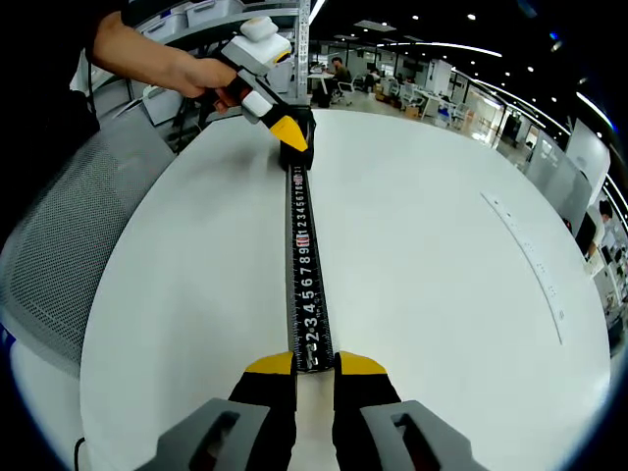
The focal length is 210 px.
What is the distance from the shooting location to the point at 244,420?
0.046m

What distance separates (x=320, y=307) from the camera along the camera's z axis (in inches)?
5.15

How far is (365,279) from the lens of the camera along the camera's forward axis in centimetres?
16.1

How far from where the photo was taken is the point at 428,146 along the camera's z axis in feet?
1.208

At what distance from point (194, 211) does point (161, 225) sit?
0.155ft

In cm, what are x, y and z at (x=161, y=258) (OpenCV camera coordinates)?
(-15.6, 0.8, 16.6)

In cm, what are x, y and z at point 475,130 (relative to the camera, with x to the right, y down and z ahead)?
(368.3, -277.2, 316.1)

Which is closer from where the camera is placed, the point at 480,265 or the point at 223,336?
the point at 223,336

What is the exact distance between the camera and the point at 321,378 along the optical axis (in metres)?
0.112

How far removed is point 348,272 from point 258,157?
0.797 ft

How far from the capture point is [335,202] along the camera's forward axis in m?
0.218

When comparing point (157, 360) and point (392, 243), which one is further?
point (392, 243)

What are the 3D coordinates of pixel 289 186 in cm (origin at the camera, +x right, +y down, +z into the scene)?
(-3.0, -7.0, 22.1)

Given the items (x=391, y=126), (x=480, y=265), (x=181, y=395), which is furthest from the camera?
(x=391, y=126)

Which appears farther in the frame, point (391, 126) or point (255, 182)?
point (391, 126)

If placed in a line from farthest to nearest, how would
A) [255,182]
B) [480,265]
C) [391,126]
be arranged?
[391,126]
[255,182]
[480,265]

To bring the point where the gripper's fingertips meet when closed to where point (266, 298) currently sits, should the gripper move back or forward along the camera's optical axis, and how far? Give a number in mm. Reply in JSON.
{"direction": "forward", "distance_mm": 23}

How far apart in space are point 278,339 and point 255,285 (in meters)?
0.047

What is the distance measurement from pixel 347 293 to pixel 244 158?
0.270m

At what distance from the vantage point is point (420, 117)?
3.319 meters

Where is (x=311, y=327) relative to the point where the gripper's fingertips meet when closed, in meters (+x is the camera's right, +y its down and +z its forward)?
(-0.007, -0.015, -0.006)

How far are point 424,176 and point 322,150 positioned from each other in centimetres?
16.6

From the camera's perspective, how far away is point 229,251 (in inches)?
6.86

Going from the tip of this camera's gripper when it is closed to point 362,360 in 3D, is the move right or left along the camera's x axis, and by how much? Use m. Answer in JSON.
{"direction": "right", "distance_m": 0.018}

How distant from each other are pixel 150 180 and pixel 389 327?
419 mm

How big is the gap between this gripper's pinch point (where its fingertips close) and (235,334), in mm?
62

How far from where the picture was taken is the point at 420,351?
12.4 centimetres
